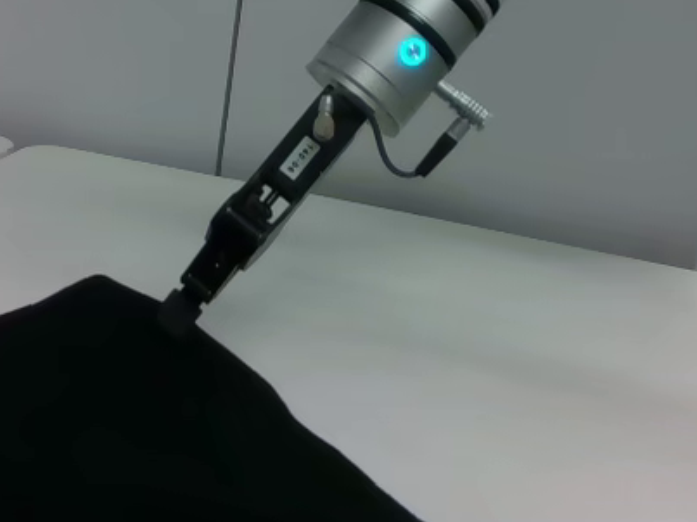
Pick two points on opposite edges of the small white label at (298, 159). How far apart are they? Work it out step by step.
Real span ≈ 2.1 cm
Opposite edges: (286, 176), (313, 140)
Apparent span = √((313 − 286)² + (176 − 140)²) = 45 px
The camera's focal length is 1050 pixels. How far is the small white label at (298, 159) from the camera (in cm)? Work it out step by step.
Depth = focal length × real span / apparent span = 1050 × 2.1 / 45 = 49.0 cm
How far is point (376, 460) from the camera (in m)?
0.460
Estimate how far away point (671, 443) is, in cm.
51.0
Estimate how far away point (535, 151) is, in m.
0.804
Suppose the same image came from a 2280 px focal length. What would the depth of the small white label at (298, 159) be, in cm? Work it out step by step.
Depth = focal length × real span / apparent span = 2280 × 2.1 / 45 = 106.4 cm
